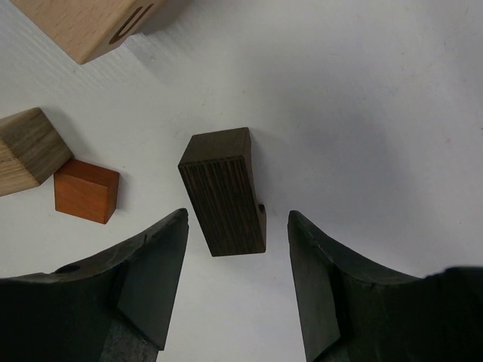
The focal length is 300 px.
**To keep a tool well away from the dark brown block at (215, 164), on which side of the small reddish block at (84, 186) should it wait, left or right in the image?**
Left.

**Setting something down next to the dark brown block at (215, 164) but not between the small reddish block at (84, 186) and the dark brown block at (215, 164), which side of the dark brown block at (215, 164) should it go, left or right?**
Right.

